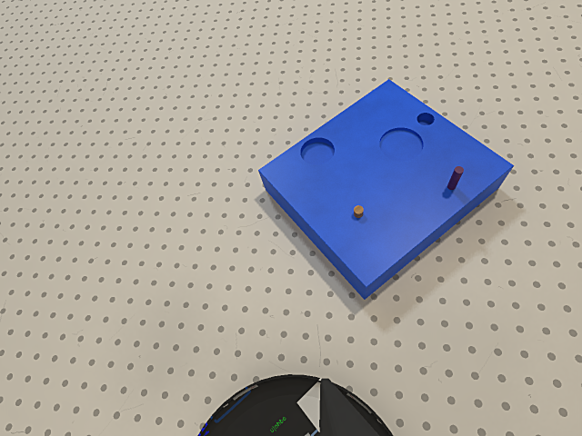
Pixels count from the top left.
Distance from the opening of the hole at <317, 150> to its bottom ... 0.007 m
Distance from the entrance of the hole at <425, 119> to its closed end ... 0.011 m
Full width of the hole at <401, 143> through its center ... 0.043 m
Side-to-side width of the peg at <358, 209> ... 0.009 m
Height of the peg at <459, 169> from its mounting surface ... 0.027 m
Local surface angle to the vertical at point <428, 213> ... 90°
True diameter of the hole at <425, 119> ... 0.018 m
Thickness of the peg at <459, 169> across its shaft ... 0.008 m
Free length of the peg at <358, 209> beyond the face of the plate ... 0.008 m
